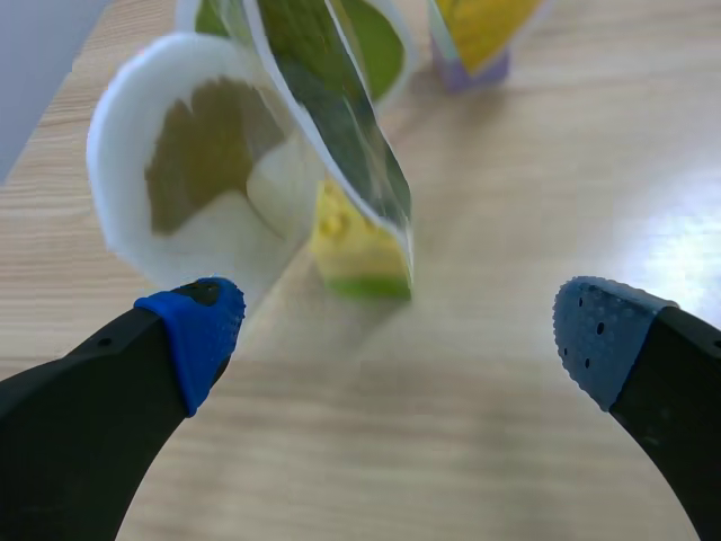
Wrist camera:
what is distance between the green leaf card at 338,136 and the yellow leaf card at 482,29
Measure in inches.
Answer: 4.9 in
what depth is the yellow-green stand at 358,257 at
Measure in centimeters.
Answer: 15.5 cm
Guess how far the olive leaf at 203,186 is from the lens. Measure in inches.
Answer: 5.7 in
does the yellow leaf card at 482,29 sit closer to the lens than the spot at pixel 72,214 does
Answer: Yes
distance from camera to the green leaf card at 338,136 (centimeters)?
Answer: 11.4 cm
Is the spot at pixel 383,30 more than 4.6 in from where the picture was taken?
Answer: Yes
